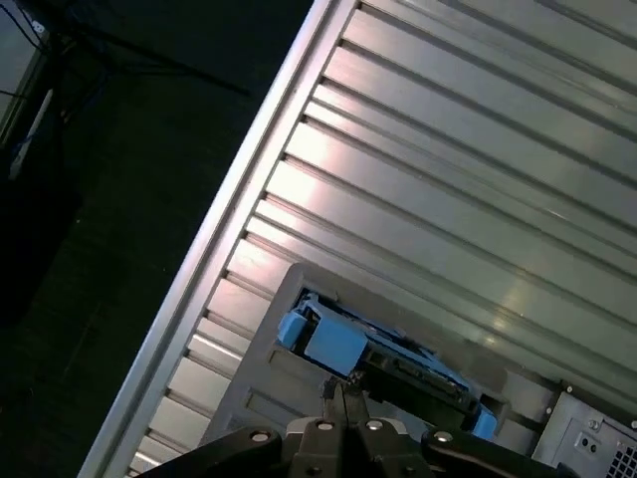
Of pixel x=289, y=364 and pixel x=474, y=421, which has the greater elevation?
pixel x=474, y=421
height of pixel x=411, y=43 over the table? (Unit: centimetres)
0.0
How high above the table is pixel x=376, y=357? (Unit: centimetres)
15.2
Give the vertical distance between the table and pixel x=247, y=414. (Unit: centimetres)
1.9
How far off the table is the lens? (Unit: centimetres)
35.7
